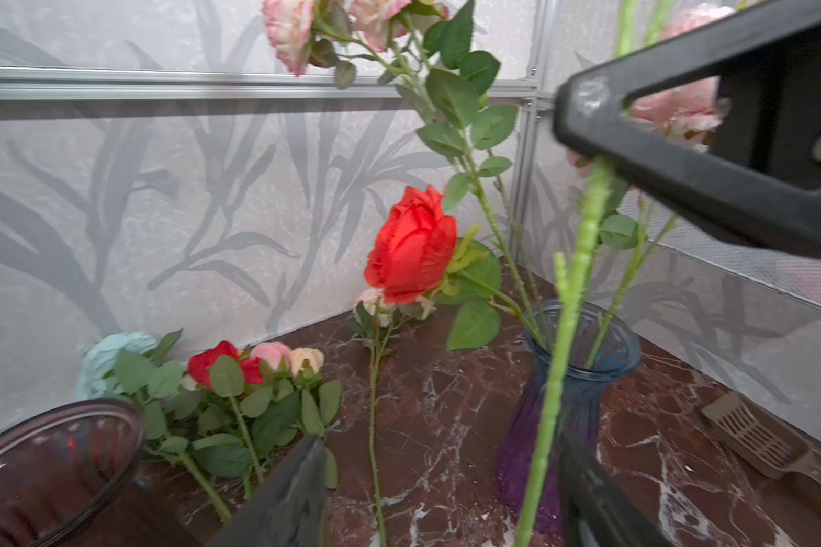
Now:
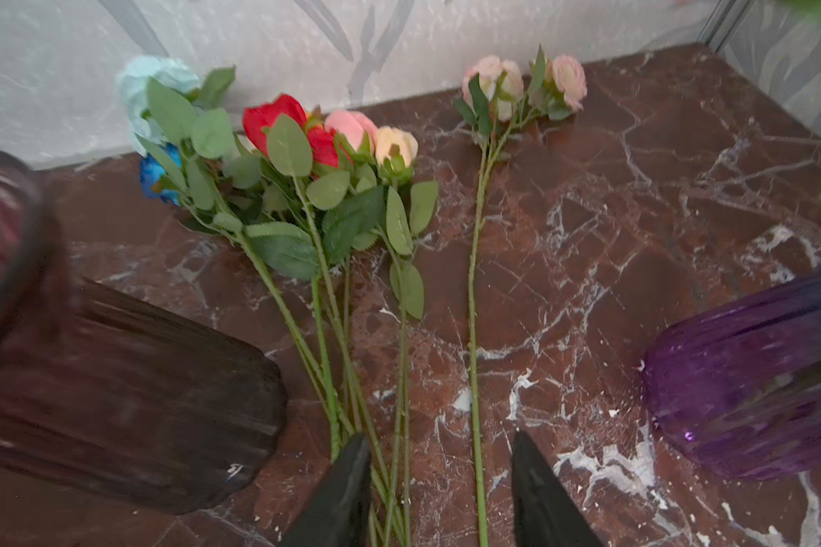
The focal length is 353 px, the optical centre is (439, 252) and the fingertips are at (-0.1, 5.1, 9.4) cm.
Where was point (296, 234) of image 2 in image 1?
[232, 440]
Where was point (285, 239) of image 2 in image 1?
[222, 446]
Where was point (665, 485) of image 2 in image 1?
out of view
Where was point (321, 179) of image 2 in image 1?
[250, 396]
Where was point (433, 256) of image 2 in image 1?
[341, 436]
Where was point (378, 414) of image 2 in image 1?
out of view
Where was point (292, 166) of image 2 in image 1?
[229, 389]
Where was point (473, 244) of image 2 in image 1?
[371, 419]
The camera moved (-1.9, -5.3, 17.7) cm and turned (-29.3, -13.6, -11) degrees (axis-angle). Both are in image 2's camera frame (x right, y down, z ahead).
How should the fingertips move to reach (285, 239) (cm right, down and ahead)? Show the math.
Same point in image 1: (222, 446)
Lens distortion: small
With the camera's turn undone = (222, 446) rotated by (29.3, 13.6, 11) degrees = (329, 213)
Parallax in x = 329 - 285 = 44 px
Pixels from centre = 329 - 439 = -110 px
Depth = (focal length * move right - pixels from centre * move ahead) / parallax = (353 * (-1.9) - (-110) * 17.7) / 44 = (-670.7 - (-1947)) / 44 = 1276.3 / 44 = 29.0 cm
Right of the camera = (x - centre x) * depth / focal length = (285 - 439) * 29.0 / 353 = -12.7 cm
Down from the camera = (y - centre y) * depth / focal length = (239 - 252) * 29.0 / 353 = -1.1 cm
From the fingertips = (right, down, depth) - fingertips = (-12.7, -1.1, 29.0) - (-0.1, 5.1, 9.4) = (-12.6, -6.2, 19.6) cm
Between the fingers? no
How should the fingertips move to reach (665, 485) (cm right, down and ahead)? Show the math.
Same point in image 1: out of view, so can't triangulate
Depth ~ 25.8 cm
Right of the camera ~ 16.6 cm
Down from the camera ~ 16.0 cm
From the fingertips = (right, down, depth) - fingertips = (16.6, 16.0, 25.8) - (-0.1, 5.1, 9.4) = (16.7, 10.9, 16.4) cm
Between the fingers? no
